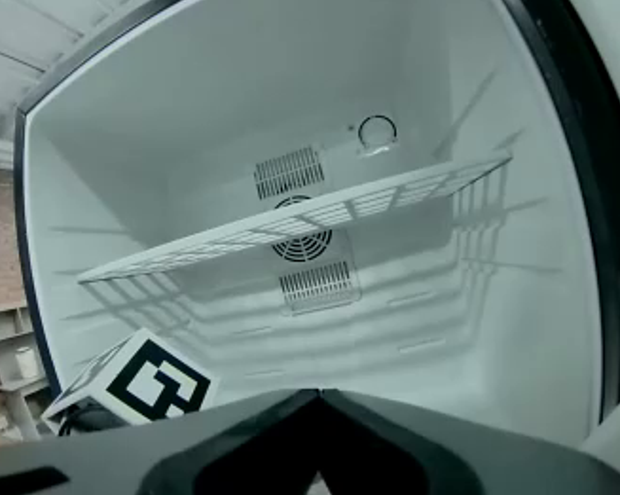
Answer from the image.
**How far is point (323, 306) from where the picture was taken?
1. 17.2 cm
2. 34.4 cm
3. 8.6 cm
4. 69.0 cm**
2.

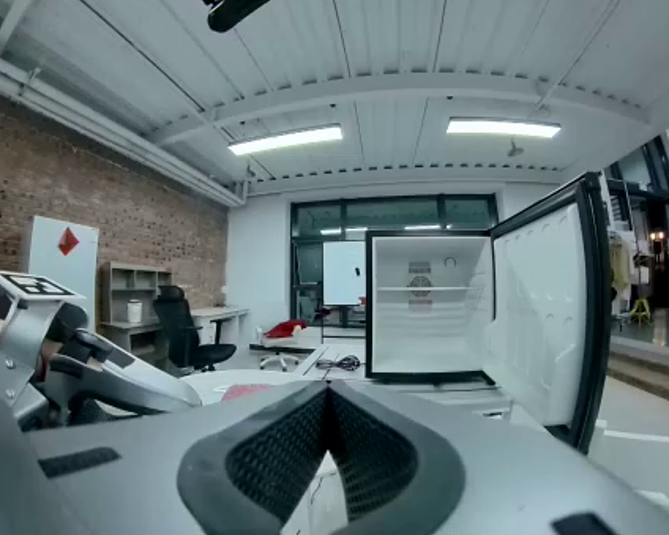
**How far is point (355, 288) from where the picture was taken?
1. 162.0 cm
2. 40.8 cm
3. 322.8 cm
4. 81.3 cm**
3.

